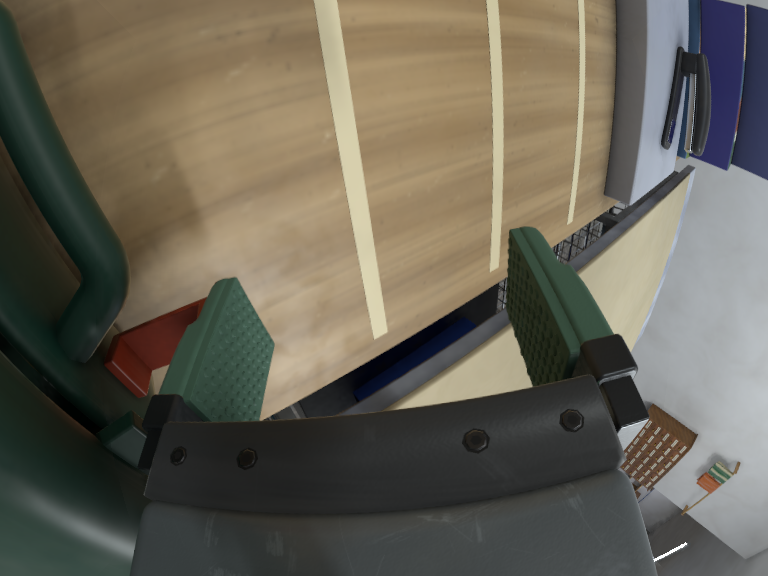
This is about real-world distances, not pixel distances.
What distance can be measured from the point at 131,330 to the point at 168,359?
0.021m

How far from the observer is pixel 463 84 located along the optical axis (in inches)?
7.99

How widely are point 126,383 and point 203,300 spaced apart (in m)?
0.051

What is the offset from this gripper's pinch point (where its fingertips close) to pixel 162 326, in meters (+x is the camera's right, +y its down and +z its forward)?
(-0.085, 0.013, -0.005)

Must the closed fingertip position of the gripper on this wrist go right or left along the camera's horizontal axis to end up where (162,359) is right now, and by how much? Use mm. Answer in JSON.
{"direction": "left", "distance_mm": 93}

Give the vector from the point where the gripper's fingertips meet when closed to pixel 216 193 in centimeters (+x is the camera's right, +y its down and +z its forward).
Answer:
(-7.5, -4.5, 2.3)

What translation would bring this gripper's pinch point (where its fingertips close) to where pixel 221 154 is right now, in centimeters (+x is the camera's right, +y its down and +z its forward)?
(-7.1, -6.2, 1.5)

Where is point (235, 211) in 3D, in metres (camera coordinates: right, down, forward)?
(-0.071, -0.037, 0.163)

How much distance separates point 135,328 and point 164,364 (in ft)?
0.073

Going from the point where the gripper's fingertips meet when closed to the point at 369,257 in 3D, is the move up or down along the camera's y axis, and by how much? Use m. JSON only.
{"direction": "up", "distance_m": 0.021}

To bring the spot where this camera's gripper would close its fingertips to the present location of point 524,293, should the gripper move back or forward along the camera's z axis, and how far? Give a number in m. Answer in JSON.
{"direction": "back", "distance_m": 0.025}

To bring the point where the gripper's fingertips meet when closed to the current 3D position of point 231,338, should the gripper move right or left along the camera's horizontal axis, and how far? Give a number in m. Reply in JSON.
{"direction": "left", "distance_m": 0.048}

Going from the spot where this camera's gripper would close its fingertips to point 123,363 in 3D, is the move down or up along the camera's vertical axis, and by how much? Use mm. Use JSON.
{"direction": "down", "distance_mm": 28}

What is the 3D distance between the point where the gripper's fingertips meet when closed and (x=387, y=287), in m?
0.114

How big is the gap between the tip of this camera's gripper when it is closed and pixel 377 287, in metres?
0.108

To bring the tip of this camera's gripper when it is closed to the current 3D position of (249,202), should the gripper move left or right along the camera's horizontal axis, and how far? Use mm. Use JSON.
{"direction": "left", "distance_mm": 62}

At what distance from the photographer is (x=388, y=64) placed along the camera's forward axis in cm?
17.0

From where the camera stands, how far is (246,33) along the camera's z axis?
125mm

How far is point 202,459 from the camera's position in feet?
0.208

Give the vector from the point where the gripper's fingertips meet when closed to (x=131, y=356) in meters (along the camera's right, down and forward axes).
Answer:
(-0.103, 0.027, -0.005)
